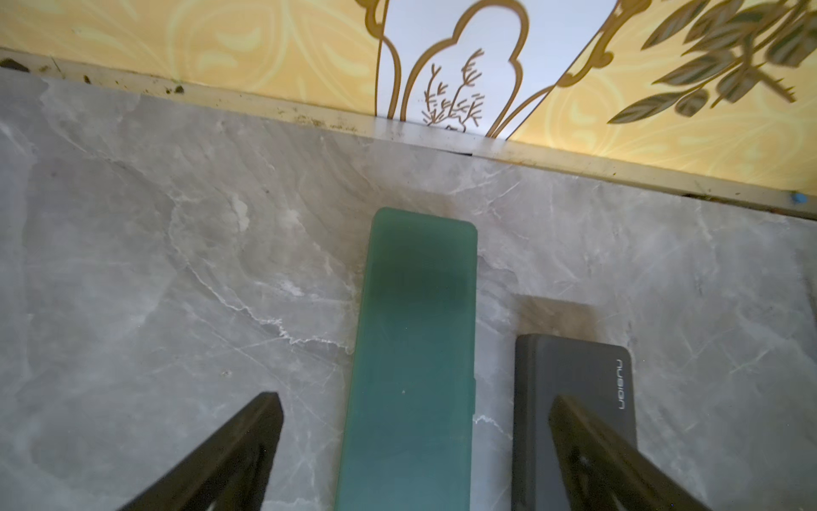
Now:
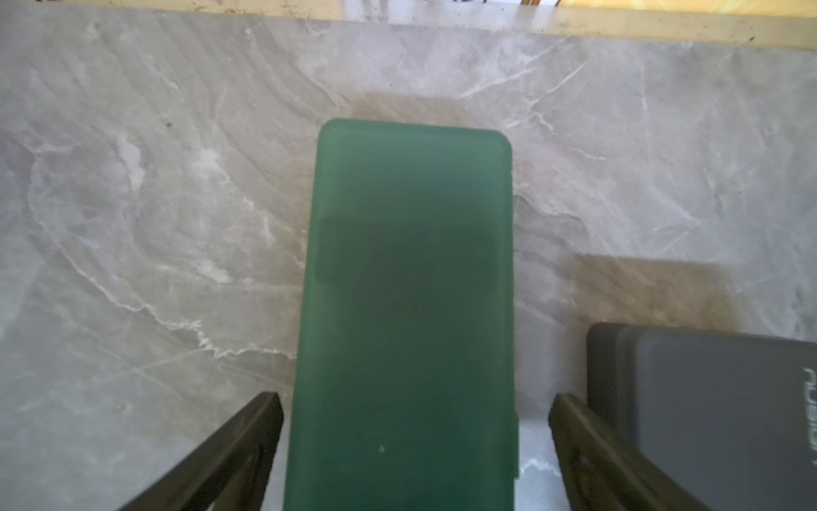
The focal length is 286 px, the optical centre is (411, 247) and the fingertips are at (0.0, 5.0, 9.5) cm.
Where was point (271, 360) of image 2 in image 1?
[326, 347]
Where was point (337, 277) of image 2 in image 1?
[381, 296]
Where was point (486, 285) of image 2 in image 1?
[461, 306]
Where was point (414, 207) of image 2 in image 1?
[424, 260]
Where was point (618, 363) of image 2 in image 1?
[529, 354]
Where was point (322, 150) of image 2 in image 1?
[375, 223]
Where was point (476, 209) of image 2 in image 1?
[457, 264]
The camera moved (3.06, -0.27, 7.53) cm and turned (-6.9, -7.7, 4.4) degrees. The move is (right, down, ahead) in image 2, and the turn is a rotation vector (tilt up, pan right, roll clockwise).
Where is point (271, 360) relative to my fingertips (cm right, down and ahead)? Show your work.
Match in image 1: (326, 347)
Lens distortion: small
Corrected for the turn = (326, 347) rotated by (6.9, 7.7, -4.4) degrees = (375, 312)
Disparity in x = 375 - 271 = 104 px
Pixels from centre = 375 - 411 = -36 px
Depth = (focal length · move right - pixels from centre · move ahead) / disparity = (286 · 3.06 - (-36) · 7.53) / 104 = (875.16 - (-271.08)) / 104 = 1146.24 / 104 = 11.0 cm
Right of the camera ≈ -5.5 cm
Down from the camera ≈ 4.1 cm
From the fingertips = (right, down, depth) - fingertips = (-5.5, 4.1, 11.0) - (0.0, 5.0, 9.5) = (-5.5, -0.9, 1.5) cm
If I closed now, would that point be between the fingertips? no
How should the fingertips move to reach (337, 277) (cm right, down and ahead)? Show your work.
Match in image 1: (381, 296)
Lens distortion: small
Corrected for the turn = (381, 296) rotated by (6.9, 7.7, -4.4) degrees = (422, 262)
Disparity in x = 422 - 337 = 85 px
Pixels from centre = 422 - 411 = 11 px
Depth = (focal length · move right - pixels from centre · move ahead) / disparity = (286 · 3.06 - 11 · 7.53) / 85 = (875.16 - 82.83) / 85 = 792.33 / 85 = 9.3 cm
Right of the camera = (x - centre x) · depth / focal length = (337 - 411) · 9.3 / 286 = -2.4 cm
Down from the camera = (y - centre y) · depth / focal length = (277 - 247) · 9.3 / 286 = 1.0 cm
From the fingertips = (right, down, depth) - fingertips = (-2.4, 1.0, 9.3) - (0.0, 5.0, 9.5) = (-2.4, -4.0, -0.2) cm
If I closed now, would that point be between the fingertips? no
